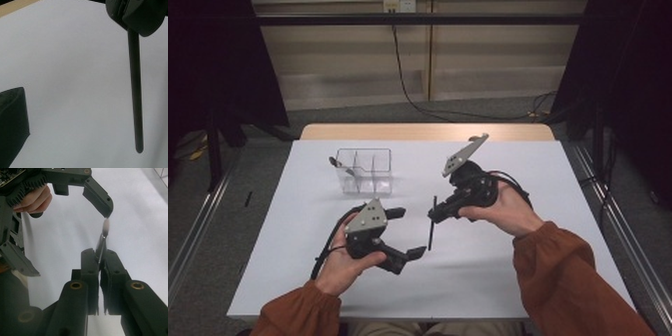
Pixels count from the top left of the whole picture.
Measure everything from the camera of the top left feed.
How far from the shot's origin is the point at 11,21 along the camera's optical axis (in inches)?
17.89

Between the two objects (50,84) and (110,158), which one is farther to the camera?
(50,84)

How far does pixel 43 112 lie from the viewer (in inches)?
10.15

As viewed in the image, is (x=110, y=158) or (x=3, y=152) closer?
(x=3, y=152)

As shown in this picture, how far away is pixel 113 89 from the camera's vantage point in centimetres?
28.9

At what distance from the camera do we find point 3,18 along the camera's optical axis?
469 mm

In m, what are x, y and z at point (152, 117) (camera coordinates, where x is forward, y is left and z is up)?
(0.248, -0.082, -0.041)

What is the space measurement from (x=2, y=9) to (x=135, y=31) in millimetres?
539

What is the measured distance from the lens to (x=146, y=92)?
0.929 ft

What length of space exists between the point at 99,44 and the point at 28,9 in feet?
0.751

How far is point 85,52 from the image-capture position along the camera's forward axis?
0.363 m

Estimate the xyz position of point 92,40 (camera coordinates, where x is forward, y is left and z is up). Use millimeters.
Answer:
(393, -16, 81)

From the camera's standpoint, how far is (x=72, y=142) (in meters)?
0.225

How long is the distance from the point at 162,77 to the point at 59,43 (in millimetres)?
191

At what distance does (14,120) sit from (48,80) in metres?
0.230

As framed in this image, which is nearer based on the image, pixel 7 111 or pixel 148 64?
pixel 7 111

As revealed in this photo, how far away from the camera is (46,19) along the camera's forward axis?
46.2 centimetres
